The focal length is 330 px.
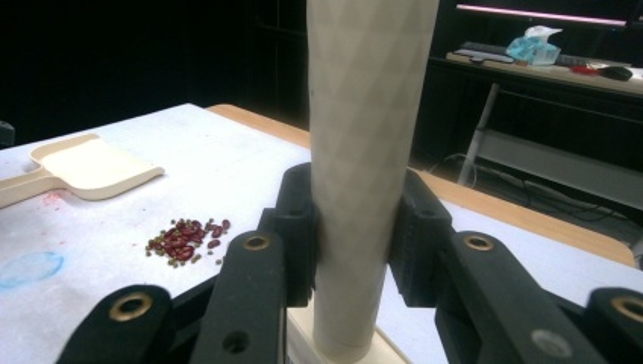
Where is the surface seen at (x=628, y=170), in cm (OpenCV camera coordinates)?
(126.8, -4.6, 135.0)

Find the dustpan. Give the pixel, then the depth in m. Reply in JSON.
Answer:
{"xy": [91, 166], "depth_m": 0.469}

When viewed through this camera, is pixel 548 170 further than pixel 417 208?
Yes

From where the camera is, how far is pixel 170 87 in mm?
1454

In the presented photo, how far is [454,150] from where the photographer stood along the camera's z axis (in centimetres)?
177.5

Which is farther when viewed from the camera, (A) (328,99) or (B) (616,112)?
(B) (616,112)

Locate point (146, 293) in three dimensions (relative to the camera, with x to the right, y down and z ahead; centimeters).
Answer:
(-3.2, 2.1, 6.0)

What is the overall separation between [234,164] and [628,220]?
2062mm

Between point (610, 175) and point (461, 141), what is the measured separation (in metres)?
0.621

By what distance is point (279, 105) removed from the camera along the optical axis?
1802 millimetres

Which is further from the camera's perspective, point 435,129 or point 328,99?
point 435,129

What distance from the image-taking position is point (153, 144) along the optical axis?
54.3 cm

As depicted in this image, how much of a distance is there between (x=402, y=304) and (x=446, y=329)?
0.821 ft

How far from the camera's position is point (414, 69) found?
6.3cm

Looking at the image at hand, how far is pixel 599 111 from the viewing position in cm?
132.7

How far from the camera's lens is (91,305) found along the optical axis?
27.8cm

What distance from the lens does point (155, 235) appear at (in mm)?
358

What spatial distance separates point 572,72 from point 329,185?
1323mm
